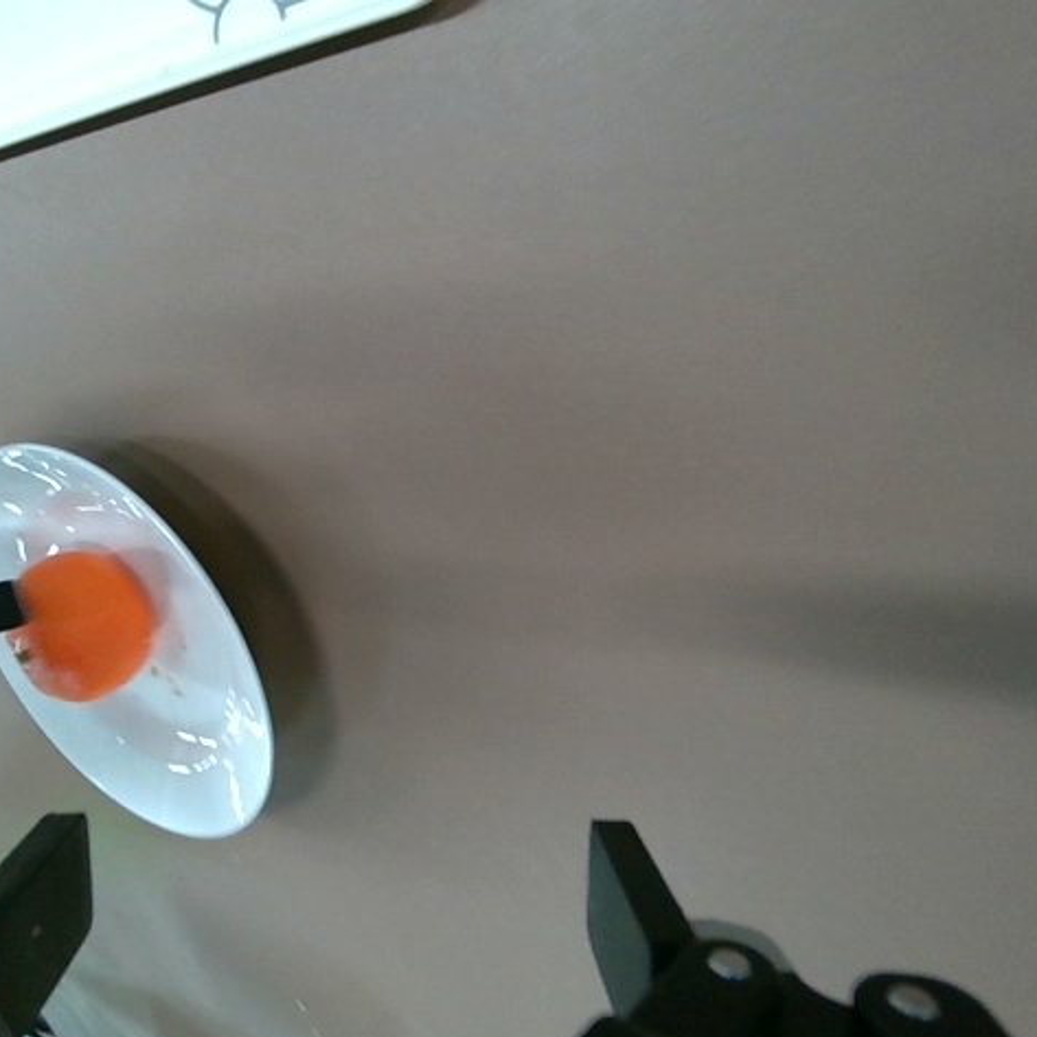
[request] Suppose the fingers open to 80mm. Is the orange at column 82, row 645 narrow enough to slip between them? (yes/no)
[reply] yes
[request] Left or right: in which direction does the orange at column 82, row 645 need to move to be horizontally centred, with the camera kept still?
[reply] right
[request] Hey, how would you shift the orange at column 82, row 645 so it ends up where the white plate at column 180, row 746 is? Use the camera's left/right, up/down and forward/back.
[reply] 29mm to the right, then 63mm down, then 63mm forward
